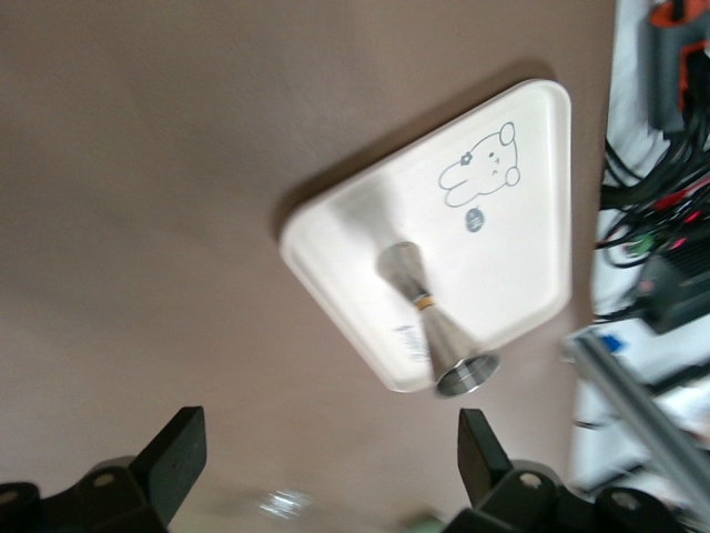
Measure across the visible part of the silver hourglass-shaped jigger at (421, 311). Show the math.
True size: about 12.8 cm
Opposite edges: (380, 254), (477, 387)
Apparent size = sqrt((477 - 380)^2 + (387 - 254)^2) = 165 px
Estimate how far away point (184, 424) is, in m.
0.134
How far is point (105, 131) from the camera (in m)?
0.222
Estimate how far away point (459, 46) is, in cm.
25.4
